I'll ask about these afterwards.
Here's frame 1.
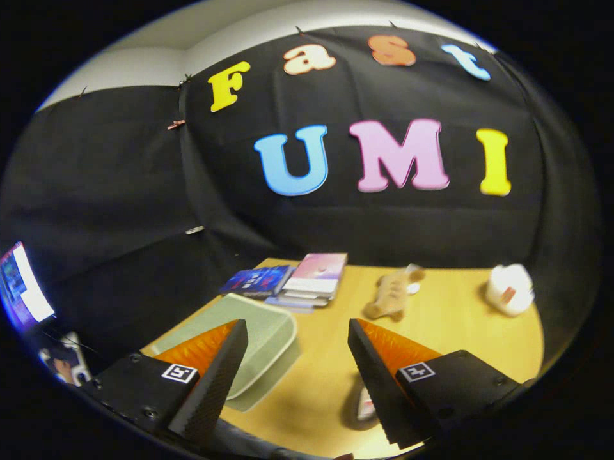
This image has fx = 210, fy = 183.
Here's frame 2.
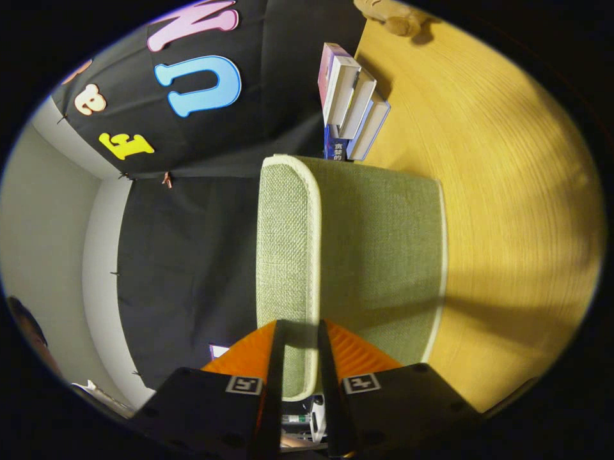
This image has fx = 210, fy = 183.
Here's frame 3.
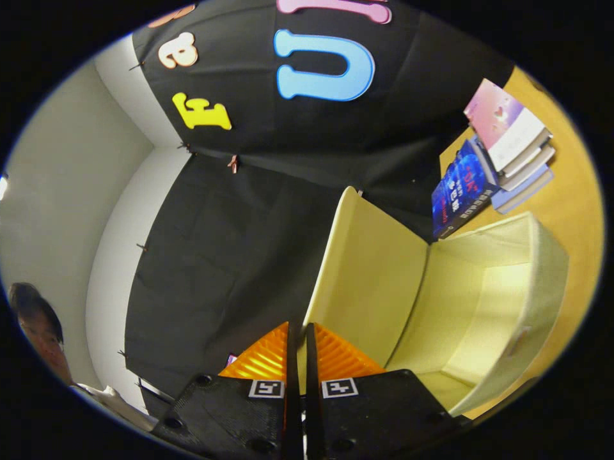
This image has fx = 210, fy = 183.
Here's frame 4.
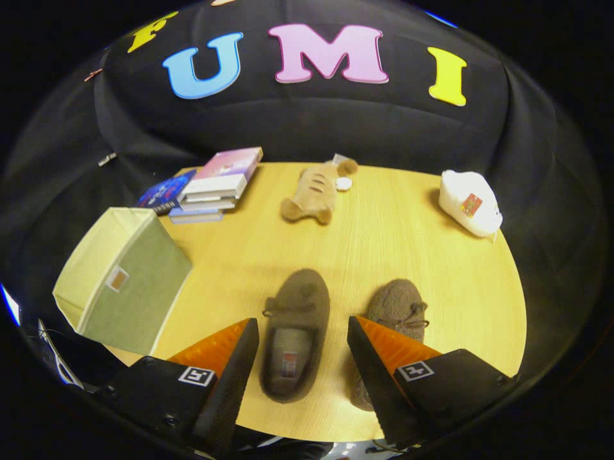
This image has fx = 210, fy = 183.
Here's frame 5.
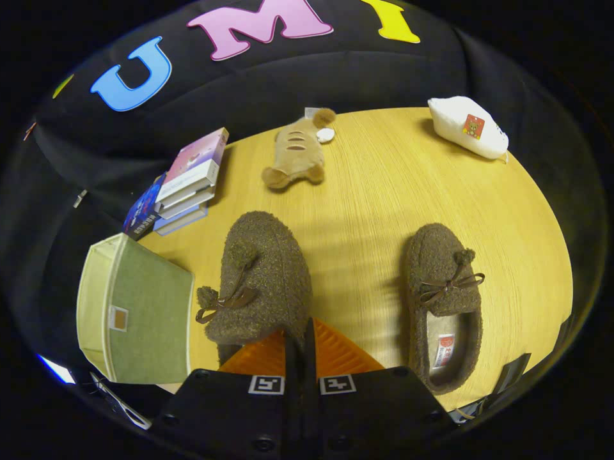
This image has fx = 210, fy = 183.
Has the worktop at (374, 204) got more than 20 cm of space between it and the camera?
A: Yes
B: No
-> A: Yes
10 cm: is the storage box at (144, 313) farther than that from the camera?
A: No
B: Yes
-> B: Yes
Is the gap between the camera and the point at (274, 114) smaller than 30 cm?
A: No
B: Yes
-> A: No
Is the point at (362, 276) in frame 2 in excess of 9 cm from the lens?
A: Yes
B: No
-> A: Yes
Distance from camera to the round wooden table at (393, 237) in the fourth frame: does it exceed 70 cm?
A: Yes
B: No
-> B: No
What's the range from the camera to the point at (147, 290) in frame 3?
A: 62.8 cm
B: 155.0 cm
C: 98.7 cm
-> C: 98.7 cm
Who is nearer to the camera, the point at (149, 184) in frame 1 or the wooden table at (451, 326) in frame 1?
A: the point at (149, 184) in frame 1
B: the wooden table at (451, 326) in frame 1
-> B: the wooden table at (451, 326) in frame 1
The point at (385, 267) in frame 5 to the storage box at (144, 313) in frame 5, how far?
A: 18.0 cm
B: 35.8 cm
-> B: 35.8 cm
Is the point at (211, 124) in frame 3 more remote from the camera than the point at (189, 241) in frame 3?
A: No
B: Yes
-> A: No
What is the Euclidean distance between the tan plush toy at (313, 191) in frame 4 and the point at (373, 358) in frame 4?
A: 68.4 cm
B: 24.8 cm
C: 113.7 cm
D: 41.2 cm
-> D: 41.2 cm
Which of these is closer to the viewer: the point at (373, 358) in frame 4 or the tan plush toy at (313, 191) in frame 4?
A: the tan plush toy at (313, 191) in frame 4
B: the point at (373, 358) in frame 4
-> B: the point at (373, 358) in frame 4
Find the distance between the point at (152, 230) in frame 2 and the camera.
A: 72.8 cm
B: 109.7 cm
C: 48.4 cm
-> B: 109.7 cm
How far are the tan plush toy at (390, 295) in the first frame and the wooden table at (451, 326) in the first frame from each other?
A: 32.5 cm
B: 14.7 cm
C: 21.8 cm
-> C: 21.8 cm
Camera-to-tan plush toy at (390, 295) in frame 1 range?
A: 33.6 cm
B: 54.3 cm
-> B: 54.3 cm
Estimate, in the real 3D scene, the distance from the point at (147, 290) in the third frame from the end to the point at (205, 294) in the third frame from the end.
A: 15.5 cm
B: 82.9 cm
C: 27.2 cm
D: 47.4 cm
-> D: 47.4 cm
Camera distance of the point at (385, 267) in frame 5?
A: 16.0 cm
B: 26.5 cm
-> B: 26.5 cm
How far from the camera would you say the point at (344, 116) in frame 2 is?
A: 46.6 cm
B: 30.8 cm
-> B: 30.8 cm
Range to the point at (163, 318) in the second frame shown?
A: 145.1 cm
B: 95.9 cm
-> B: 95.9 cm
